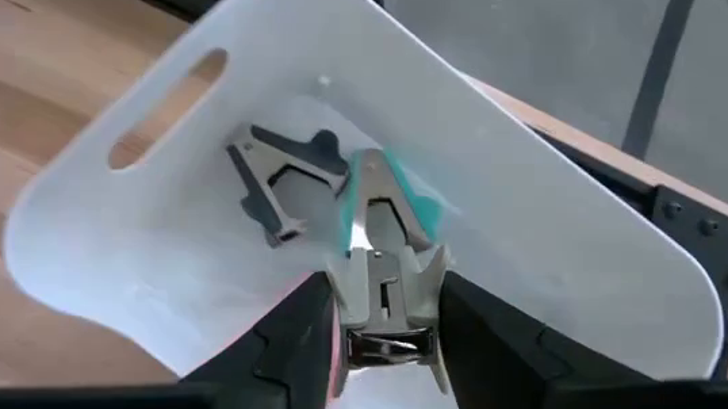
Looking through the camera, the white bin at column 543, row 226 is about 183 mm away.
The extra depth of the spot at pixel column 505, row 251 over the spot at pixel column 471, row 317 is 135 mm.
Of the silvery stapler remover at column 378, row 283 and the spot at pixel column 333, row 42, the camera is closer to the silvery stapler remover at column 378, row 283.
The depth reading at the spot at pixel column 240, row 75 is 172 mm.
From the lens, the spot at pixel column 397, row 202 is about 165 mm away.
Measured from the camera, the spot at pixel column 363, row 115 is 209 mm away.
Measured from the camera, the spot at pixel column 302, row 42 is 176 mm away.
